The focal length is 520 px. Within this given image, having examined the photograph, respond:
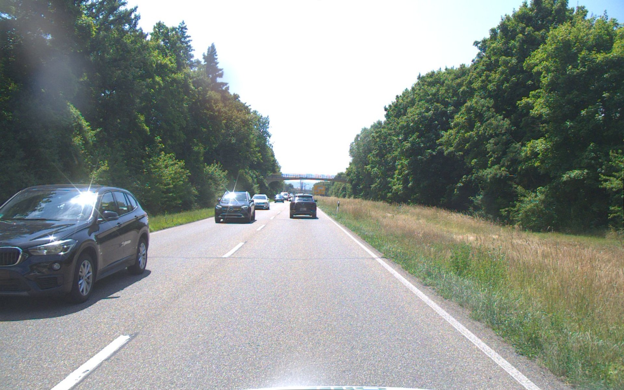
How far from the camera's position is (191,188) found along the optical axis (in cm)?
4723

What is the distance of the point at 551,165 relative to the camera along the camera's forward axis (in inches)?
1274

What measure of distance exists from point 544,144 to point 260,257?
24648 mm

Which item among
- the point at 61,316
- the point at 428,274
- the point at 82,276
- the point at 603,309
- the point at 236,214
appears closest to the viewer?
the point at 61,316

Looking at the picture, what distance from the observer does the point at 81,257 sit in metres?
7.61

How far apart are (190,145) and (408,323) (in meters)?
65.2

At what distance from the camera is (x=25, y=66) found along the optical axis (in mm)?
22134

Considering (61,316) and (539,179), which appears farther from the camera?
(539,179)

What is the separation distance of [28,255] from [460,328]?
5.94 m

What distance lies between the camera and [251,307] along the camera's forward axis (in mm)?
7152

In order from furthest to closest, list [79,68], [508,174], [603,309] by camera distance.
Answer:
1. [508,174]
2. [79,68]
3. [603,309]

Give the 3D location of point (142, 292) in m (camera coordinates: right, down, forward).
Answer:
(-2.70, 1.49, 8.10)

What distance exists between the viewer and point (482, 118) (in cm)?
4506

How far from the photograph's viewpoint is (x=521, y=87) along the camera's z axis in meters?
38.3

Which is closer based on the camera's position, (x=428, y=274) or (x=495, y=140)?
(x=428, y=274)

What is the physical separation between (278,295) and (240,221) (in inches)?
859

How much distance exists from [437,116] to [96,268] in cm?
4838

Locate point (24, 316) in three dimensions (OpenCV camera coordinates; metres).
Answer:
(-3.67, 1.49, 6.59)

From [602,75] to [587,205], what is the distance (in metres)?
7.83

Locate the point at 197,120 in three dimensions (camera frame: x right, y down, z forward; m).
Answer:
(-13.03, -7.47, 57.20)

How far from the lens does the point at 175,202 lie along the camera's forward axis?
3848cm

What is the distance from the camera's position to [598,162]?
29570mm
